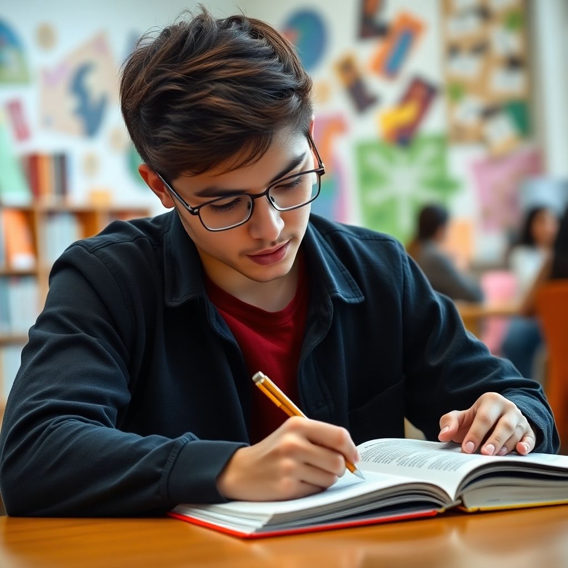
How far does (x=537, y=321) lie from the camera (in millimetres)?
5559

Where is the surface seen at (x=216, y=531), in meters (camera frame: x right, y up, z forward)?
(-0.07, -0.25, 0.86)

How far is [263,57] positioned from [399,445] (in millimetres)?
578

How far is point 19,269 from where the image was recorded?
495cm

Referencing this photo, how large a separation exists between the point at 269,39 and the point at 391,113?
18.3 feet

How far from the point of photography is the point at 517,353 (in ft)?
18.3

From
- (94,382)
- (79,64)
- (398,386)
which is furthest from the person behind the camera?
(79,64)

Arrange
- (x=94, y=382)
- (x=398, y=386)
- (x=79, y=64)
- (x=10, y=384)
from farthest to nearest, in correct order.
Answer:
(x=79, y=64), (x=10, y=384), (x=398, y=386), (x=94, y=382)

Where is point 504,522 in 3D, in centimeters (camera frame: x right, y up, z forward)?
(23, -24, 88)

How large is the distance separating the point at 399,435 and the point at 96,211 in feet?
13.5

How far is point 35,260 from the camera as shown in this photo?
200 inches

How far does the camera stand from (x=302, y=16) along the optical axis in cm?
659

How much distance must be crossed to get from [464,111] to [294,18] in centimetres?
151

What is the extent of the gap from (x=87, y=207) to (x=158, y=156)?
4185mm

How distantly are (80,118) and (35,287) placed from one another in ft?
4.39

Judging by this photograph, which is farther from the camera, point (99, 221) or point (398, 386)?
point (99, 221)

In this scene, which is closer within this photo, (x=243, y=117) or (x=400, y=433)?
(x=243, y=117)

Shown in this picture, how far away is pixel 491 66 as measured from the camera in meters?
6.70

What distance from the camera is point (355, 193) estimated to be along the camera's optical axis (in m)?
6.63

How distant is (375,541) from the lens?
80cm

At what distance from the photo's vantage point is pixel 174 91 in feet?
3.90

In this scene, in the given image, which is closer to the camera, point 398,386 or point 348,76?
point 398,386

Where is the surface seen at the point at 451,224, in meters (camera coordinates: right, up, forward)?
(1.31, 0.46, 6.68)
